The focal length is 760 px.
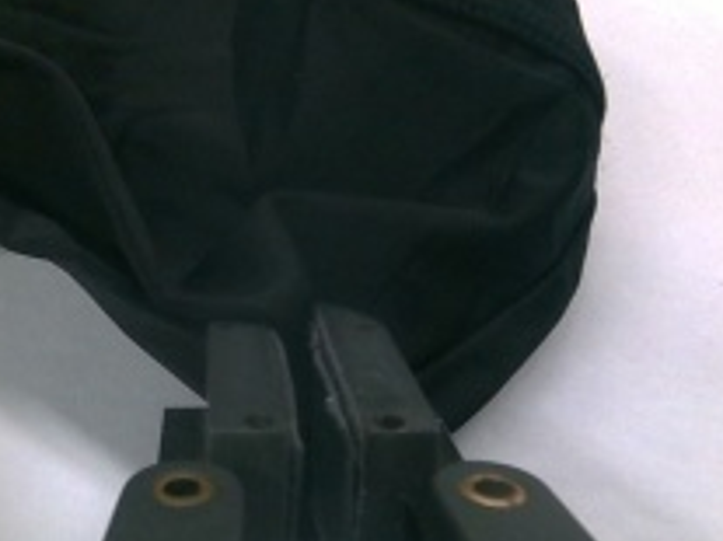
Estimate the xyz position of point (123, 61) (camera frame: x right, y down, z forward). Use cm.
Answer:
(-5.3, -4.7, 16.5)

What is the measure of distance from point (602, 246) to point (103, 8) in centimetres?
12.2

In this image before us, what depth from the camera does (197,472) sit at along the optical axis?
0.07 meters

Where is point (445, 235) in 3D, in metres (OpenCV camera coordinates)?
(0.014, -0.006, 0.138)

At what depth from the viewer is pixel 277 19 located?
0.17 metres

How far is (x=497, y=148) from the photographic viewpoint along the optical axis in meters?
0.16

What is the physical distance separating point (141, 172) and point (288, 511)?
97 mm

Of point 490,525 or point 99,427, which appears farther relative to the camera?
point 99,427

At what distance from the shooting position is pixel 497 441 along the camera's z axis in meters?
0.14

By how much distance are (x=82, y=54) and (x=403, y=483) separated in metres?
0.13

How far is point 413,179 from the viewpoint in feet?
0.50

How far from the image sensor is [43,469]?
127mm

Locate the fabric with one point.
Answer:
(96, 95)

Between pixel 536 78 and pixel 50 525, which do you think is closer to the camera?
pixel 50 525

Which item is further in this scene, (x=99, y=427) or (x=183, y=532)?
(x=99, y=427)

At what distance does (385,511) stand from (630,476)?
0.08 metres

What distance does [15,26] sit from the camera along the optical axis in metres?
0.17

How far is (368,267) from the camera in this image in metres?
0.14
